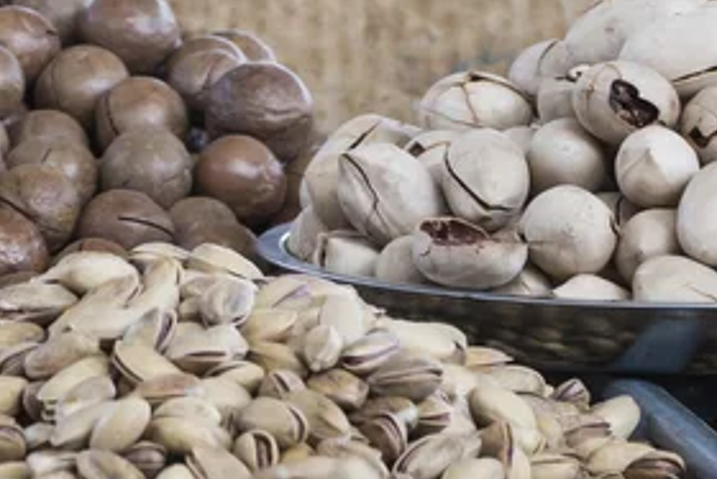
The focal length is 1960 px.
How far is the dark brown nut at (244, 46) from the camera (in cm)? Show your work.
Edges: (209, 34), (276, 61)
True size: about 9.4 cm
Size in pixels = sqrt((276 - 209)^2 + (61 - 34)^2) = 72 px
Depth = focal length * true size / size in pixels = 1960 * 9.4 / 72 = 255.9 cm
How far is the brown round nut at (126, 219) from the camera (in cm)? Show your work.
Edges: (81, 213), (174, 235)
True size: about 10.8 cm
Size in pixels = sqrt((174 - 81)^2 + (235 - 213)^2) = 96 px
Depth = focal length * true size / size in pixels = 1960 * 10.8 / 96 = 220.5 cm
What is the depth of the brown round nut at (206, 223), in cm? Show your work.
Edges: (172, 226), (254, 236)
True size: about 9.6 cm
Size in pixels = sqrt((254 - 172)^2 + (236 - 226)^2) = 83 px
Depth = focal length * true size / size in pixels = 1960 * 9.6 / 83 = 226.7 cm
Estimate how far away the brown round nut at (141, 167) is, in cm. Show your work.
Edges: (99, 165), (194, 165)
True size: about 11.2 cm
Size in pixels = 194 - 99 = 95 px
Depth = focal length * true size / size in pixels = 1960 * 11.2 / 95 = 231.1 cm
